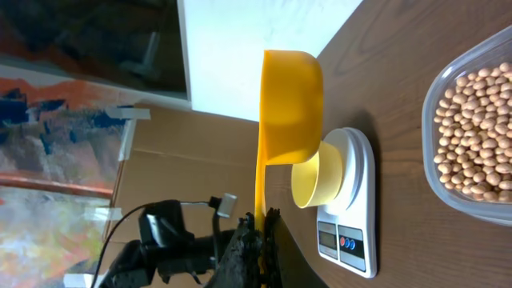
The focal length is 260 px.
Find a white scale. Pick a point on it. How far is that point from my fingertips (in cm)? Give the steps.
Where the fingertips would meet: pixel (253, 238), depth ≈ 9.5 cm
White scale: pixel (346, 217), depth ≈ 39.5 cm
Forward = object depth - fingertip depth = 39.5 - 9.5 = 30.0 cm
Right of the fingertips ≈ 14.1 cm
Down from the fingertips ≈ 7.9 cm
Total distance = √(forward² + right² + down²) = √(30.0² + 14.1² + 7.9²) = 34.1 cm
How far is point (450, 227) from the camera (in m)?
0.25
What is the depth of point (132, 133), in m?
1.15
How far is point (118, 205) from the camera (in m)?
1.08
